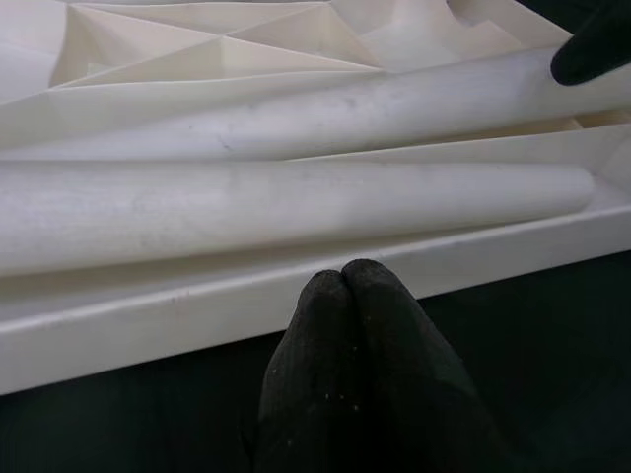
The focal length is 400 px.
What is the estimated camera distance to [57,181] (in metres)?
0.12

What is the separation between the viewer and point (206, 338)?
0.14 metres

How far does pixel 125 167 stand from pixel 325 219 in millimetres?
66

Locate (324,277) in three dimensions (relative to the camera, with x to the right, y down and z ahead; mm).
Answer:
(2, 9, 91)

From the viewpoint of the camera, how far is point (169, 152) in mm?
152

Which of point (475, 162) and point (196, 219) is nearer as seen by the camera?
point (196, 219)

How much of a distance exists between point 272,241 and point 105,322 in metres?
0.06

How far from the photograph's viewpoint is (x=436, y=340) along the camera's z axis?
0.221ft

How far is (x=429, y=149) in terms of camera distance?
0.17 meters

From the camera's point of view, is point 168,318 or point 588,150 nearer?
point 168,318

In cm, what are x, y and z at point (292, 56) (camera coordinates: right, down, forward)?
(-1.3, -9.4, 20.9)

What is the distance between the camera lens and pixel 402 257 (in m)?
0.15

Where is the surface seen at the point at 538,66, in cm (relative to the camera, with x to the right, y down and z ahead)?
(9.8, -7.6, 17.6)

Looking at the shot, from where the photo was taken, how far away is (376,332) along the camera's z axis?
0.07 metres

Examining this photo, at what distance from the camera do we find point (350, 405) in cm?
5.9

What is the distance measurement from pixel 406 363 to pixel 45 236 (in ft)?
0.35

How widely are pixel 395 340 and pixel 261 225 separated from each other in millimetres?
75

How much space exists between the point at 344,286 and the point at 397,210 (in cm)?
6.6

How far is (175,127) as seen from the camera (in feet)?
0.51

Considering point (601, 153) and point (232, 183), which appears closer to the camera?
point (232, 183)

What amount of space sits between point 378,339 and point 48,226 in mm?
101
